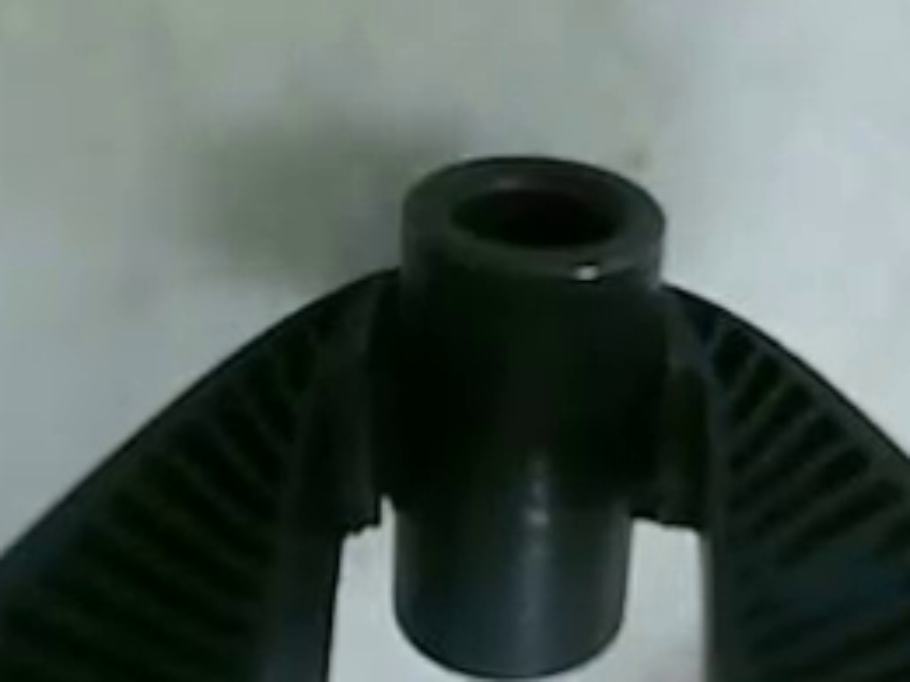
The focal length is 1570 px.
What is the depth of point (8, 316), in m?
0.135
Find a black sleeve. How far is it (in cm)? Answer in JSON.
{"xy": [512, 540], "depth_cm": 12.0}
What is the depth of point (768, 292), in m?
0.141
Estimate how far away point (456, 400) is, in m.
0.117
